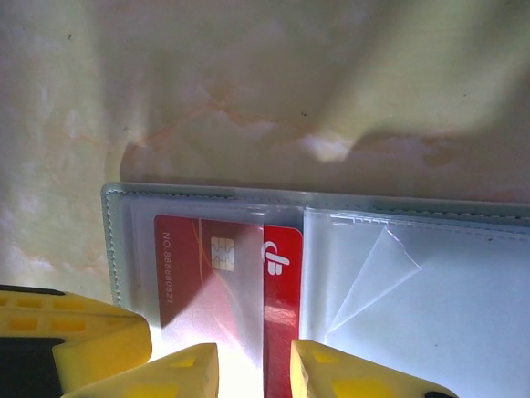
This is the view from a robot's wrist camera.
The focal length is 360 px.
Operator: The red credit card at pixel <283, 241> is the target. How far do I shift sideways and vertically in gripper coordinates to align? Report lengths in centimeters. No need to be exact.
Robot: 1 centimeter to the right, 2 centimeters up
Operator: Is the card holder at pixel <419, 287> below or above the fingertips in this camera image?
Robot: above
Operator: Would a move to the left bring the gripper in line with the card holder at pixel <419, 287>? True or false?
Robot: false
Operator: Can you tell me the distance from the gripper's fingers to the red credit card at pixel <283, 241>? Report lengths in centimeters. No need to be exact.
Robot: 3 centimeters
